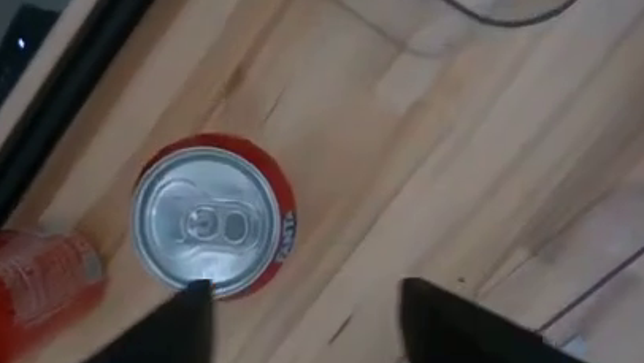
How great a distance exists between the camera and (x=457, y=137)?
302mm

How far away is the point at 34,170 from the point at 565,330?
323 millimetres

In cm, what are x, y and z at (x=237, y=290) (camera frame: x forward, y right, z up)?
(18.8, -3.2, -4.1)

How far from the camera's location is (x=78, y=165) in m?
0.293

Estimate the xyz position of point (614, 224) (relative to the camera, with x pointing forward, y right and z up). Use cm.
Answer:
(30.6, 16.1, -2.4)

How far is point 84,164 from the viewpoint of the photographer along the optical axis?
0.294 metres

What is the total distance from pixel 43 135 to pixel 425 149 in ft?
0.714

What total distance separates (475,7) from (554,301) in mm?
171

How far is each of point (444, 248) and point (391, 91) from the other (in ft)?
0.310

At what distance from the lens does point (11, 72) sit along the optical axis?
0.634 meters

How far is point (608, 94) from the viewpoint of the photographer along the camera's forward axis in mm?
304

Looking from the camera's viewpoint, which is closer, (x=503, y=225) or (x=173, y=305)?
(x=173, y=305)

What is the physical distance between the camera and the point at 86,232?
11.60 inches

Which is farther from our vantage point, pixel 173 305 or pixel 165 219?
pixel 165 219

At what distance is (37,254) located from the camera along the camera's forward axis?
0.757 feet

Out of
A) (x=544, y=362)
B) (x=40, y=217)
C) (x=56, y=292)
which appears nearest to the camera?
(x=544, y=362)

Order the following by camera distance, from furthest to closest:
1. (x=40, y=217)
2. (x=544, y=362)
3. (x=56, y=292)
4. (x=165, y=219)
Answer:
(x=40, y=217)
(x=56, y=292)
(x=165, y=219)
(x=544, y=362)

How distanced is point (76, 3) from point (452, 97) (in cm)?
21.8

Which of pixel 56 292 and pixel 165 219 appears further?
pixel 56 292

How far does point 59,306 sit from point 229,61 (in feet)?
0.532

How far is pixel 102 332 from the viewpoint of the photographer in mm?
296

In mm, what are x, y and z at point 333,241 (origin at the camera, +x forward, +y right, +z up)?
(301, 6, -35)

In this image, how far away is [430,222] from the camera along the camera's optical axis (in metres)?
0.303
